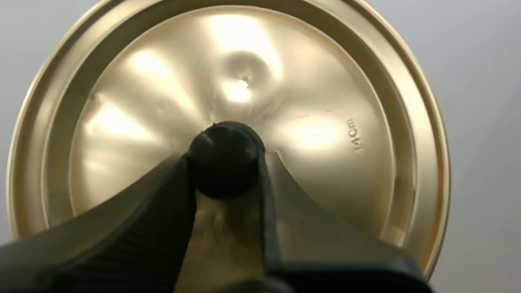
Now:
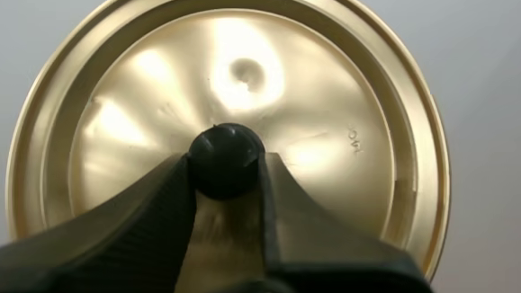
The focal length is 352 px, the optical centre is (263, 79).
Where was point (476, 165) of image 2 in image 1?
[489, 225]
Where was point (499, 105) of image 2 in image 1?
[505, 162]
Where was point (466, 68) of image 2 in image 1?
[469, 130]
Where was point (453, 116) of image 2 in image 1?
[461, 178]
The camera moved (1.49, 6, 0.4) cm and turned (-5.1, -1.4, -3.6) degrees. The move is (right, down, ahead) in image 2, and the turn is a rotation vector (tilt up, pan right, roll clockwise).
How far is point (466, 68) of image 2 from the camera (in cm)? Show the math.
Match in image 1: (469, 130)
Lens distortion: small
With the camera's turn undone = (469, 130) rotated by (5.1, 1.4, 3.6) degrees = (476, 112)
Parallax in y = 112 − 68 = 44 px
Pixels from centre = 112 − 79 = 33 px
Depth = (focal length × move down − pixels from centre × move ahead) / parallax = (352 × 6 − 33 × 0.4) / 44 = (2112 − 13.2) / 44 = 2098.8 / 44 = 47.7 cm
